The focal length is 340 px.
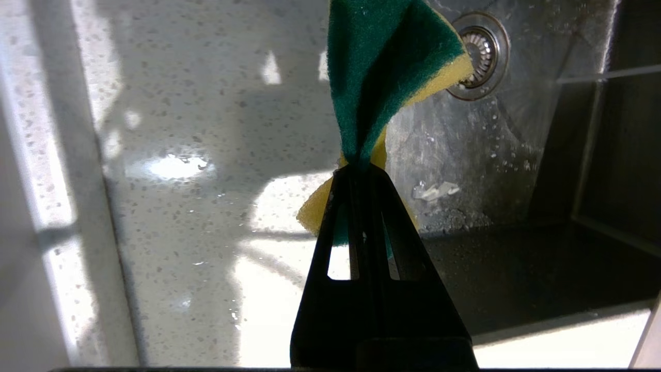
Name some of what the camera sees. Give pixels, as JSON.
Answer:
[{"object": "green-and-yellow sponge", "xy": [382, 67]}]

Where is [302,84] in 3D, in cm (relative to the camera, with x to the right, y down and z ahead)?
(-1.7, -6.9, 21.1)

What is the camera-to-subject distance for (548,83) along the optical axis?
51.1 cm

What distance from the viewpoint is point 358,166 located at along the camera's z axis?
0.107m

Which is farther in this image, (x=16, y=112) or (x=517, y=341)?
(x=517, y=341)

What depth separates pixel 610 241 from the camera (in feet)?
1.714

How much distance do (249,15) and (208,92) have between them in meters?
0.050

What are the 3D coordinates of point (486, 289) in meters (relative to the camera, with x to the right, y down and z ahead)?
(0.192, 0.117, 0.408)

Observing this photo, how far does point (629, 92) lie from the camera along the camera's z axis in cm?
48.8

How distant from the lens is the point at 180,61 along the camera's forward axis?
19.2cm

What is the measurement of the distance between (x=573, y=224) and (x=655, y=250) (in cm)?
11.2

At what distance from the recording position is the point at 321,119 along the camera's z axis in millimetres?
220

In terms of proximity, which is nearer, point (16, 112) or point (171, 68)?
point (16, 112)

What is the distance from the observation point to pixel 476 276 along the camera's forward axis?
1.424ft

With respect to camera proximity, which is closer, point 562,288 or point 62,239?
point 62,239

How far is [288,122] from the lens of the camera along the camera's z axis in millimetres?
215

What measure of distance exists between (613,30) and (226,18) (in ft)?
1.935

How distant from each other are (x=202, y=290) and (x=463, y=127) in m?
0.423
